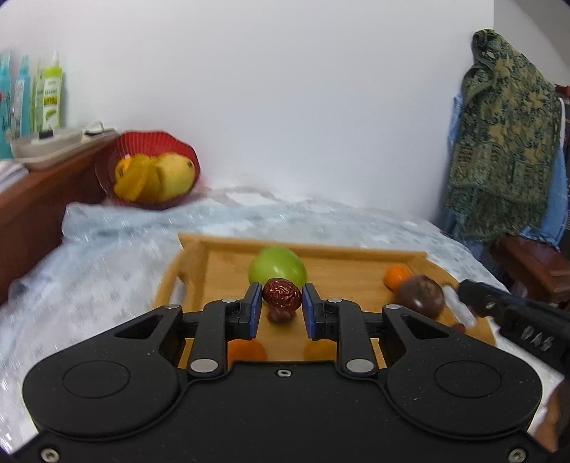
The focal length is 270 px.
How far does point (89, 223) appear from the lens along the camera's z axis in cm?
32.3

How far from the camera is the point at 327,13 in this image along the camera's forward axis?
0.49 meters

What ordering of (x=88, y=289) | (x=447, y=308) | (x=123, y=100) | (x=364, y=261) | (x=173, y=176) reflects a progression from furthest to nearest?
(x=123, y=100), (x=173, y=176), (x=364, y=261), (x=447, y=308), (x=88, y=289)

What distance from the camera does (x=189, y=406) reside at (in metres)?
0.04

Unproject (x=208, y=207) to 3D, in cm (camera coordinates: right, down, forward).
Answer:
(-12.8, -3.0, 44.7)

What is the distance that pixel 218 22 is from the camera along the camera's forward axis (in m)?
0.47

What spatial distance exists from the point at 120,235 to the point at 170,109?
0.37 meters

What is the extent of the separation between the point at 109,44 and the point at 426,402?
0.79 meters

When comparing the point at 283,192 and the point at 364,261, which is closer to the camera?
the point at 364,261

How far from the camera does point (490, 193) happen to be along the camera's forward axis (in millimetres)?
601

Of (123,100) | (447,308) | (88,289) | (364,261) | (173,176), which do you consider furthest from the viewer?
(123,100)

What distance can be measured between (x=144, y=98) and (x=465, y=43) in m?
0.93

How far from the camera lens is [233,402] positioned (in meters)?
0.05

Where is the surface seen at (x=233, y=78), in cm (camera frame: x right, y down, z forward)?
(-11.5, -34.2, 54.8)

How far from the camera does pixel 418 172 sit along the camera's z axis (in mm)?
714

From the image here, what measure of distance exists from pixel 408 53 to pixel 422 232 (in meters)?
0.48

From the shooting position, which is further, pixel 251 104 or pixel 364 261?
pixel 251 104

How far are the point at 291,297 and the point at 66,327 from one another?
24.7cm

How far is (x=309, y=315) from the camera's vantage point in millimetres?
108

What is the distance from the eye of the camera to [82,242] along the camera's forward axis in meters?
0.31

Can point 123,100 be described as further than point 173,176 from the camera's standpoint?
Yes

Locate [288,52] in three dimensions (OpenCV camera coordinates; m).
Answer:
(0.011, -0.405, 0.531)

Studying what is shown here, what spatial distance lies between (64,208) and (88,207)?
9.0cm
